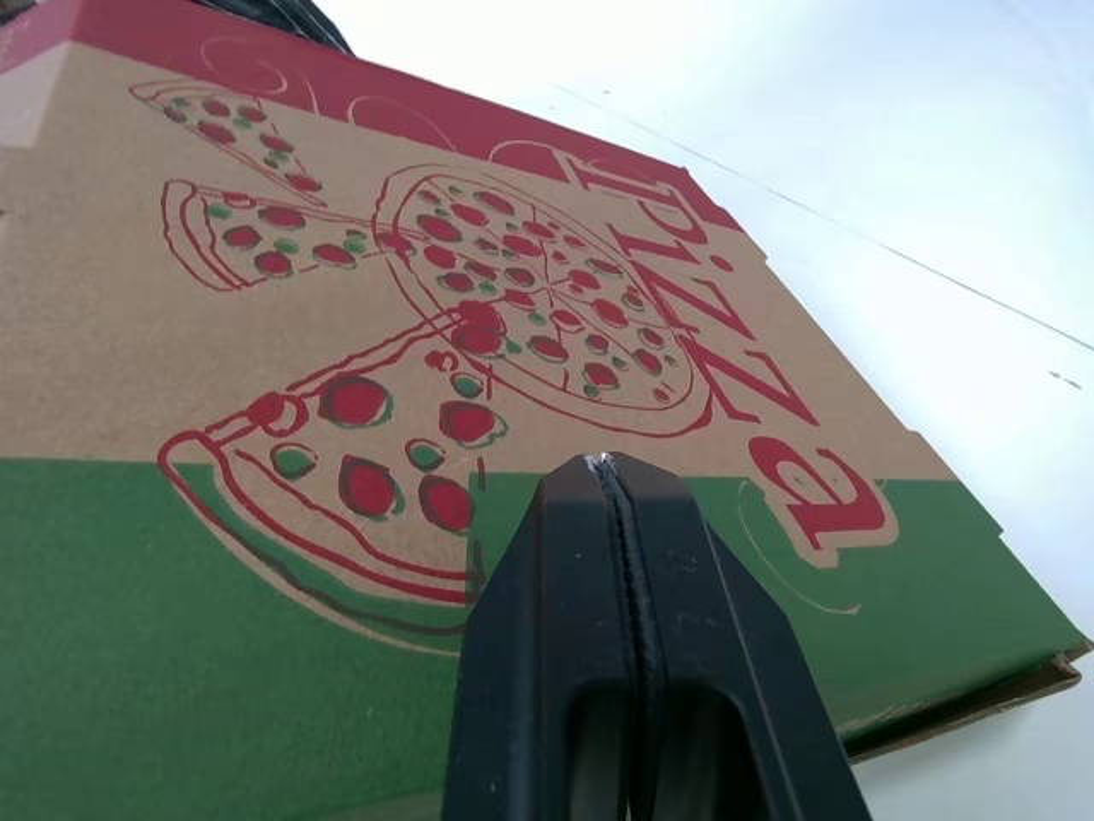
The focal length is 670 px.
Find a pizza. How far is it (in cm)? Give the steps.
Location: (556, 315)
Opposite edges: (377, 212), (706, 394)
Size in the image = sqrt((706 - 377)**2 + (394 - 212)**2) = 376 px
True size ~ 8.8 cm
Distance = focal length * true size / size in the image = 670 * 8.8 / 376 = 15.7 cm
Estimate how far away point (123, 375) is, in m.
0.095
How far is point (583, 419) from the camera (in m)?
0.132
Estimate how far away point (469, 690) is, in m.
0.062
